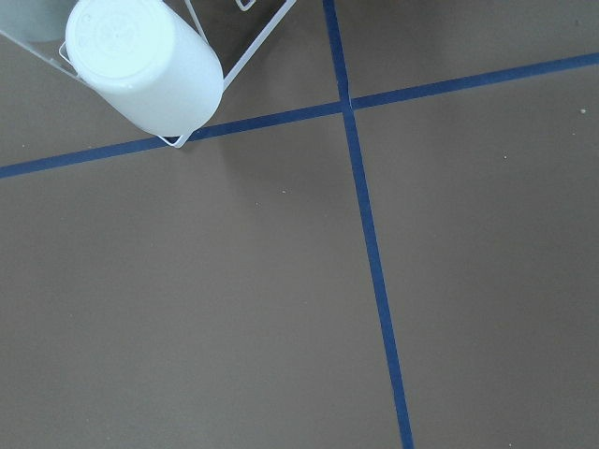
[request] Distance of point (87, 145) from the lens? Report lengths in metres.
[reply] 0.389 m
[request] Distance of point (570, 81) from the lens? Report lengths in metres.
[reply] 0.371 m
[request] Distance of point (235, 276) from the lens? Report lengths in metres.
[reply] 0.387 m
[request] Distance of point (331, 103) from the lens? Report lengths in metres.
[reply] 0.379 m
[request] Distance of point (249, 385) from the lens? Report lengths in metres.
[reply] 0.389 m
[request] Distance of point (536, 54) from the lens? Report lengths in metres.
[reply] 0.371 m
